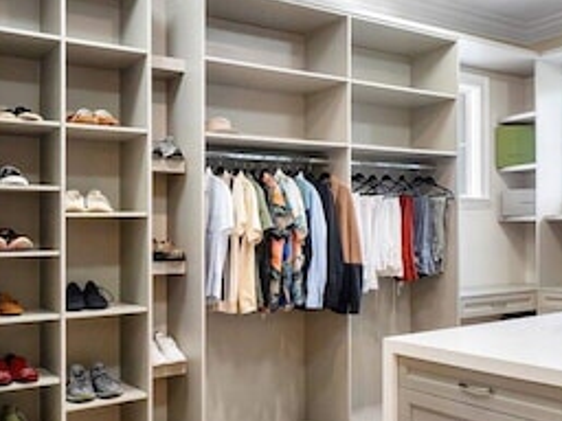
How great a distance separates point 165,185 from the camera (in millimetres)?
3542

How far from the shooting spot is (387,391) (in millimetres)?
2439

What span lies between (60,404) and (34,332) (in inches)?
17.7

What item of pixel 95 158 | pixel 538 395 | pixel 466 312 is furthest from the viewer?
pixel 466 312

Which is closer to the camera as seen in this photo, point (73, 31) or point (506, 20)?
point (73, 31)

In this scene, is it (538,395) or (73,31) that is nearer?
(538,395)

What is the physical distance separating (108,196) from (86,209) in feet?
1.22

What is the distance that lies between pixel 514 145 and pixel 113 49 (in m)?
3.07

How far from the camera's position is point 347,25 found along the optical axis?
375cm

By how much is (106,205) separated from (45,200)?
0.27 meters

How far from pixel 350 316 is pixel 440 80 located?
1650 millimetres

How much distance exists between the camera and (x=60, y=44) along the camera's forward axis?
2912mm

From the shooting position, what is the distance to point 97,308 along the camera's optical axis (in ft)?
9.91

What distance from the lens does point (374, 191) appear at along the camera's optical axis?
411 cm

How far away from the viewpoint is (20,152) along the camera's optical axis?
10.3 ft

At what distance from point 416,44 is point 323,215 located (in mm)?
1440

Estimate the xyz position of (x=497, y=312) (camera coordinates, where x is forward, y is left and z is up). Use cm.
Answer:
(448, -150, -71)

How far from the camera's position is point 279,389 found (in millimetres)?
3886

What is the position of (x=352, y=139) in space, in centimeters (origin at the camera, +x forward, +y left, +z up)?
(421, -46, 44)

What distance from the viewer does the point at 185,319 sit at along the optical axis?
10.8 ft

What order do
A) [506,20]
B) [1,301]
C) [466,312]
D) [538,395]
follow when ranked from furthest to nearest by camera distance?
[506,20], [466,312], [1,301], [538,395]

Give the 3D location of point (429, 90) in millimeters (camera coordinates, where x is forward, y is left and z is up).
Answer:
(4241, -953, 755)

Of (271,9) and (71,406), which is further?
(271,9)
